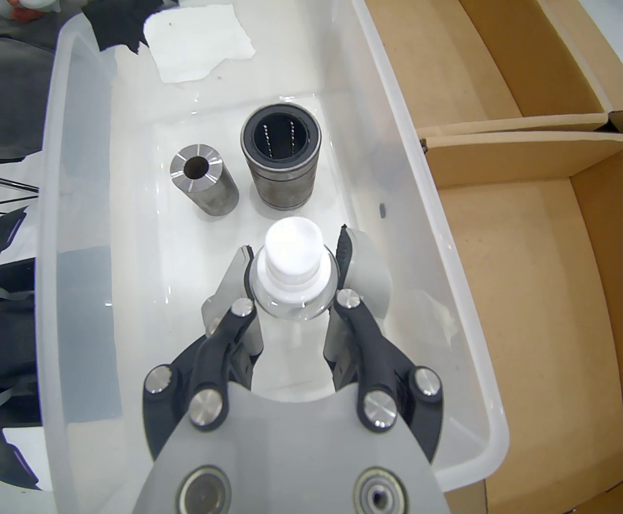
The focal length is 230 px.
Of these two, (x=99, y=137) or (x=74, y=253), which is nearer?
(x=74, y=253)

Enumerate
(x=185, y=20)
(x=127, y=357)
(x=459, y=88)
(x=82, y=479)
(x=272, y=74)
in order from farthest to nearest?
(x=459, y=88) → (x=272, y=74) → (x=127, y=357) → (x=185, y=20) → (x=82, y=479)

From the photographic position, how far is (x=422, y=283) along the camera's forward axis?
125mm

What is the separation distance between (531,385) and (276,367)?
21.8 cm

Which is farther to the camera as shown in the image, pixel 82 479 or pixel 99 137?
pixel 99 137

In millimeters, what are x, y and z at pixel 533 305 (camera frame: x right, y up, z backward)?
(204, -51, -193)

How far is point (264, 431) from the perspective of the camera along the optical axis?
0.053 meters

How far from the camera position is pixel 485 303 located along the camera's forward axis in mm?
193

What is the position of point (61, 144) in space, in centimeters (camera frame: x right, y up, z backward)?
(-13.1, 5.6, -11.6)

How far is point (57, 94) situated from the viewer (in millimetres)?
120

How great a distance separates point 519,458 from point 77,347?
1.061 feet

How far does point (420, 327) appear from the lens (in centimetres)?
13.6

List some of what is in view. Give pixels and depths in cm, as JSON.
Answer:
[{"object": "bin", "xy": [410, 145], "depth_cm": 11.6}]

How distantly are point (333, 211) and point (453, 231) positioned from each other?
0.360ft

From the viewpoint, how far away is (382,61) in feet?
0.416

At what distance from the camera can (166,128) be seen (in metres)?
0.223

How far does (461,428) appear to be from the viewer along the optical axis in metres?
0.105

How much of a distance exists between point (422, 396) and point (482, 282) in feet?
0.590
